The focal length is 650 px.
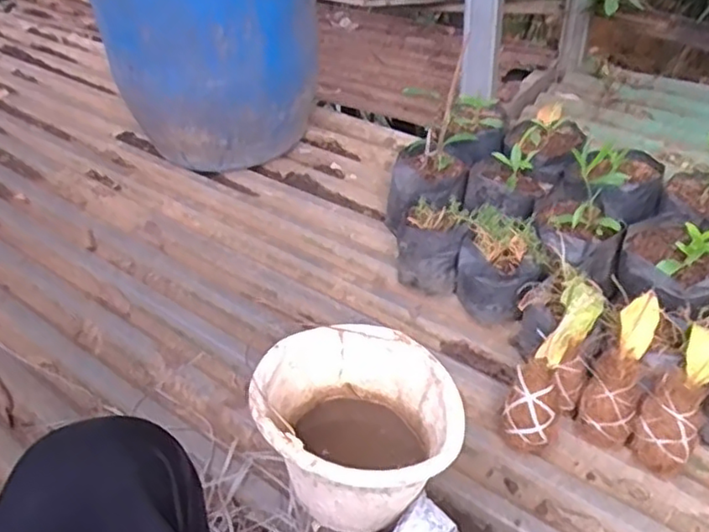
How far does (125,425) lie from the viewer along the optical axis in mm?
419

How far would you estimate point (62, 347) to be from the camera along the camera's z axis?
1.064 meters

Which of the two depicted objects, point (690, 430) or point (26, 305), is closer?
point (690, 430)

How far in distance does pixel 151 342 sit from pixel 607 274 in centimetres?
73.6

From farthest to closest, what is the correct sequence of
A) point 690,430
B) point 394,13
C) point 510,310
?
point 394,13 → point 510,310 → point 690,430

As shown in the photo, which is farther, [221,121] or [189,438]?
[221,121]

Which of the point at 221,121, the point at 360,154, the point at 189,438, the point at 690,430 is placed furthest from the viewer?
the point at 360,154

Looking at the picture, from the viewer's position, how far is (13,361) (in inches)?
41.02

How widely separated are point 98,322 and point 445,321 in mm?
586

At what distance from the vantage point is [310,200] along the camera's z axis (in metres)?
1.380

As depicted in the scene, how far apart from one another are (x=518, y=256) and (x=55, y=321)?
78.4 cm

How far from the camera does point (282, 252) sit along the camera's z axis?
4.035 ft

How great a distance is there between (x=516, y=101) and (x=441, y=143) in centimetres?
55.6

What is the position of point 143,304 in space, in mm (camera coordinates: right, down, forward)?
(-367, 66, 1131)

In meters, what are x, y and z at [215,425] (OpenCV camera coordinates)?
(-0.199, 0.227, 0.929)

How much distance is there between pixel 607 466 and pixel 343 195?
2.508ft

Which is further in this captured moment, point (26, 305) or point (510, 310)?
point (26, 305)

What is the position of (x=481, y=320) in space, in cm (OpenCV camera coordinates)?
(20.9, 8.9, 107.3)

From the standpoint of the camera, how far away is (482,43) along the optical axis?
4.281 ft

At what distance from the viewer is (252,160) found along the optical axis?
1.430 metres

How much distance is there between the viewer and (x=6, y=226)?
1.322 metres

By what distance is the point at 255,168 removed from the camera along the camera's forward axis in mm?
1447

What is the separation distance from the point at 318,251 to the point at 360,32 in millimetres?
1084
